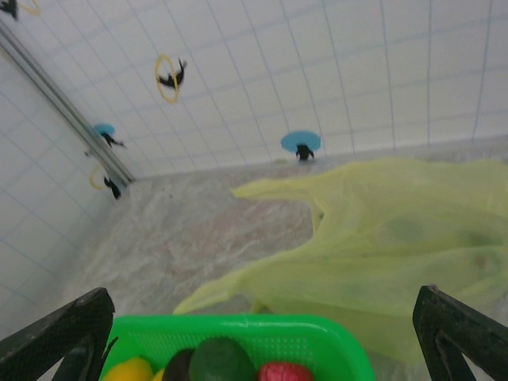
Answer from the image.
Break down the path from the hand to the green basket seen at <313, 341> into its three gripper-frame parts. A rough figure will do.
Right: 2 inches, down: 8 inches, forward: 6 inches.
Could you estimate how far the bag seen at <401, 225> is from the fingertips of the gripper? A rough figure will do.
15 inches.
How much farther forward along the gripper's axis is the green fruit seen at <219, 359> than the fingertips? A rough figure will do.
5 inches.
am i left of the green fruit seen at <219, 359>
No.
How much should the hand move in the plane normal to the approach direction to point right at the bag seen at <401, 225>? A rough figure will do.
Right: 8 inches, down: 6 inches.
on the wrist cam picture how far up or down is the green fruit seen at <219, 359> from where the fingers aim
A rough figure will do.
Down: 9 inches.
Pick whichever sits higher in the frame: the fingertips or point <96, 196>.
Point <96, 196>.
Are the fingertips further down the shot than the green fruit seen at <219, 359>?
No.
